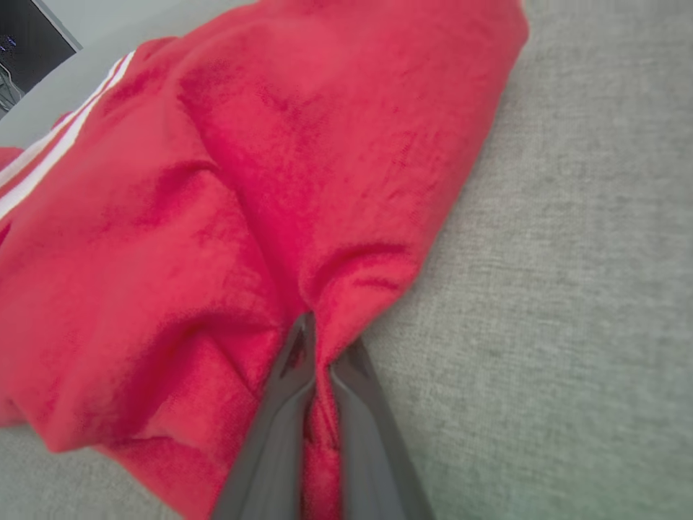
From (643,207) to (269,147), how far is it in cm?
9.4

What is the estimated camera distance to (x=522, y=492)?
66mm

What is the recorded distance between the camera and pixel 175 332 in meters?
0.084

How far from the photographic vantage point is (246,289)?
8.9 centimetres

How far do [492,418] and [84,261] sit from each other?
0.119 m

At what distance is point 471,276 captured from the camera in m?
0.087

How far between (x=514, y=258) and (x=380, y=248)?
0.031 meters

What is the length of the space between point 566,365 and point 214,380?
0.078 meters

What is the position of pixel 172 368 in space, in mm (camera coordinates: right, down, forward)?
(-45, 28, 86)

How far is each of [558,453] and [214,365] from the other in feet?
0.252

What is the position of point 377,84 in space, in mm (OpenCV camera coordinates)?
(8, -46, 97)

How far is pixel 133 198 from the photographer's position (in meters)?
0.102

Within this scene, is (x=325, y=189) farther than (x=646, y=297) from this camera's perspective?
Yes

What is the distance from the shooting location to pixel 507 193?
94mm

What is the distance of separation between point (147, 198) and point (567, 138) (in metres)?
0.115

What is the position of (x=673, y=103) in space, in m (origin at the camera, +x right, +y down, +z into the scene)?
(0.079, -0.038, 0.092)

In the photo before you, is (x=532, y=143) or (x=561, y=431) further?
(x=532, y=143)

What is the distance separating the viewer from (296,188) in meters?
0.102

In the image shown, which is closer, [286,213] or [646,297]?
[646,297]

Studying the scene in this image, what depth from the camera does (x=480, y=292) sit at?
0.085 metres

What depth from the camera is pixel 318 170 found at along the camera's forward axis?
0.100 meters
